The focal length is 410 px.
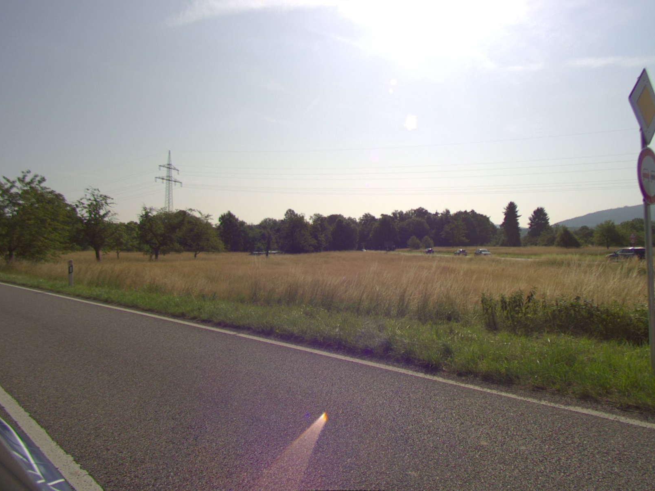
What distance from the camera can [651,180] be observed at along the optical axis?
404cm

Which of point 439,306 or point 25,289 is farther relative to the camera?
point 25,289

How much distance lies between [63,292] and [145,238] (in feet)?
141

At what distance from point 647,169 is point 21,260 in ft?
111

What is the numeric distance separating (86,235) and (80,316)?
1568 inches

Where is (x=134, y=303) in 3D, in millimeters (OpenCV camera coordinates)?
(-4667, 1367, 10125)

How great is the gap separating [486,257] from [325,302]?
51683mm

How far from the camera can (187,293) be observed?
39.1 ft

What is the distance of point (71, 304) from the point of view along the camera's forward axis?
10700mm

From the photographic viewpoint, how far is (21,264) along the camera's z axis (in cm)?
2410

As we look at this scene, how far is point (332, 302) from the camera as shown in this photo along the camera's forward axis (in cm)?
894

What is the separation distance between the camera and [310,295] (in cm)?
945

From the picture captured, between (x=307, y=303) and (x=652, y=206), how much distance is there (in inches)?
253

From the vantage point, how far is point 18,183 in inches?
1131

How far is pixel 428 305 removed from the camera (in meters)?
7.65

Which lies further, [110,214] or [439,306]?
[110,214]

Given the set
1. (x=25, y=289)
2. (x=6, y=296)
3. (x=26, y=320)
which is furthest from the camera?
(x=25, y=289)

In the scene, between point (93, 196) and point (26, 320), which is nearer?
point (26, 320)

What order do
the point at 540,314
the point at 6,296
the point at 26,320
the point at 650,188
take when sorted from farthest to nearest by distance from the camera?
the point at 6,296 > the point at 26,320 > the point at 540,314 > the point at 650,188

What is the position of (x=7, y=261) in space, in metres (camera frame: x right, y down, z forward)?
(-19.20, 0.91, 25.52)

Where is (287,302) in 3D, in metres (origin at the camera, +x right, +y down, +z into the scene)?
(-0.90, 1.28, 9.37)

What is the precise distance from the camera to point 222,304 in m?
9.25

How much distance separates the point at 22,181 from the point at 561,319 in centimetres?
3391
